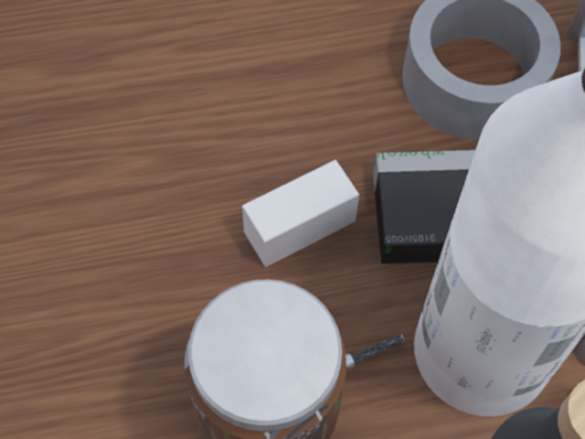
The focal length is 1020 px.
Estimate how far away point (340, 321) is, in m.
0.656
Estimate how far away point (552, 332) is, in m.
0.499
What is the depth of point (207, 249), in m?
0.679
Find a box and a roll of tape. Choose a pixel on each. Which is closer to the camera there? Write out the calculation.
Box: at (300, 212), depth ≈ 64.7 cm
Roll of tape: at (483, 22), depth ≈ 74.2 cm
Compare the depths: 64.7 < 74.2
Answer: box
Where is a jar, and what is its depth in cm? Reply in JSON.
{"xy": [265, 364], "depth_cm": 53.7}
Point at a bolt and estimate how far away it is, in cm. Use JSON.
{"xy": [373, 350], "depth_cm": 64.0}
